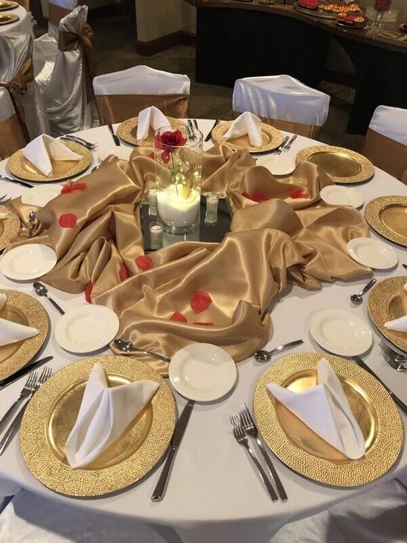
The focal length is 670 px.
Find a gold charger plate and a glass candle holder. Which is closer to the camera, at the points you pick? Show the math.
Gold charger plate: pixel (63, 417), depth ≈ 134.7 cm
Glass candle holder: pixel (178, 176), depth ≈ 181.1 cm
Comparison: 134.7 < 181.1
Answer: gold charger plate
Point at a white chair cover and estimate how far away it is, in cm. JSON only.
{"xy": [70, 85], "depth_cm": 381.2}
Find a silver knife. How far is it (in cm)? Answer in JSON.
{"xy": [173, 451], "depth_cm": 131.3}
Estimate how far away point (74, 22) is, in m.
3.526
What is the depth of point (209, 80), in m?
5.189
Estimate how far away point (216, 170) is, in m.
2.066
